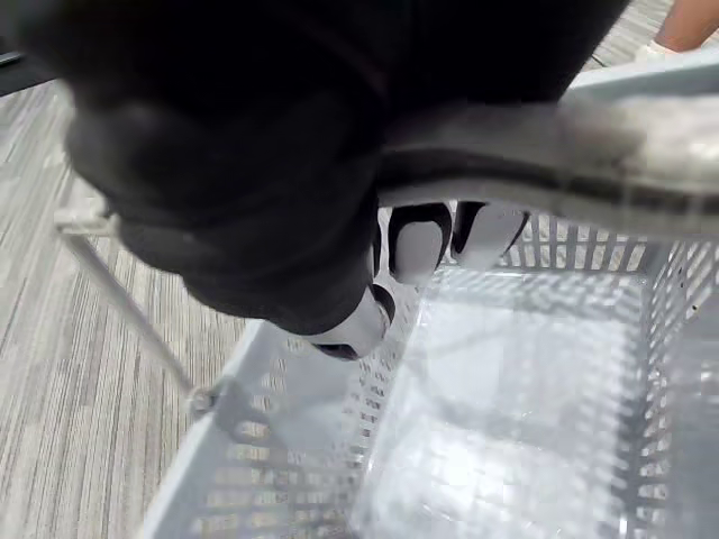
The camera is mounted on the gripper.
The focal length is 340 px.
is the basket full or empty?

the part of the basket you can see looks empty.

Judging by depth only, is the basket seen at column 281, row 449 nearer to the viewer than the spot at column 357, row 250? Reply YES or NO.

NO.

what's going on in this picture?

a black robot hand with pale fingertips is reaching over a light grey plastic basket with holes in its sides, above a streaky grey floor.

